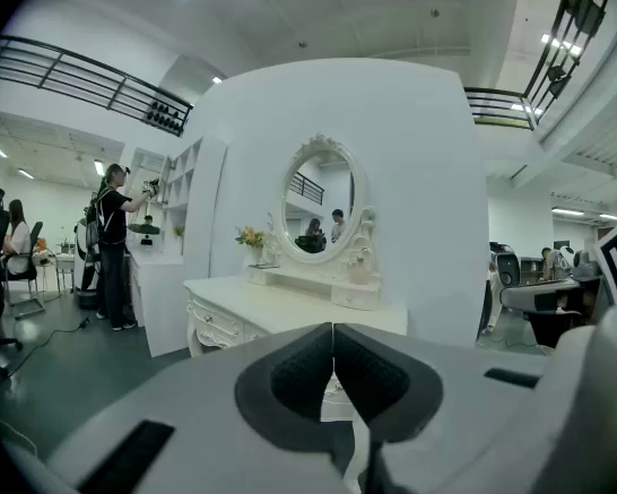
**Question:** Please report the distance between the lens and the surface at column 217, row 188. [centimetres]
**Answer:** approximately 145.7 cm

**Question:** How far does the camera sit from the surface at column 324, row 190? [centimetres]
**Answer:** approximately 88.1 cm

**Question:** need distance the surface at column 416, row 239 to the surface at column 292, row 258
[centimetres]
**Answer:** approximately 61.9 cm

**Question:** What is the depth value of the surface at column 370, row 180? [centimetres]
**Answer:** approximately 74.7 cm

